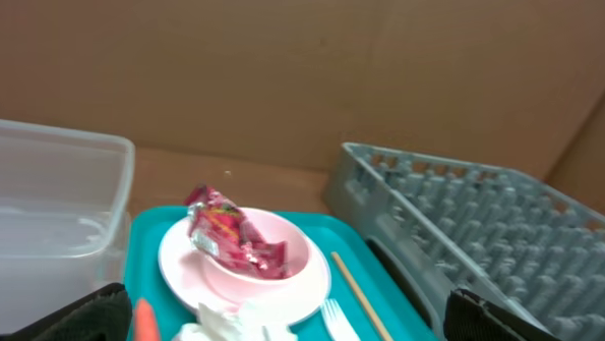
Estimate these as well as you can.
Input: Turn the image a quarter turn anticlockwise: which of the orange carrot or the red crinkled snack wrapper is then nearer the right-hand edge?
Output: the orange carrot
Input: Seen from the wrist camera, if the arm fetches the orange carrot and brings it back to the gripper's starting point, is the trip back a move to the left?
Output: no
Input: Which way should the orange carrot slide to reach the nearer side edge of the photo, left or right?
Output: left
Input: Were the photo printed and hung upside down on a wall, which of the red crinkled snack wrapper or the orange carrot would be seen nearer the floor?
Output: the red crinkled snack wrapper
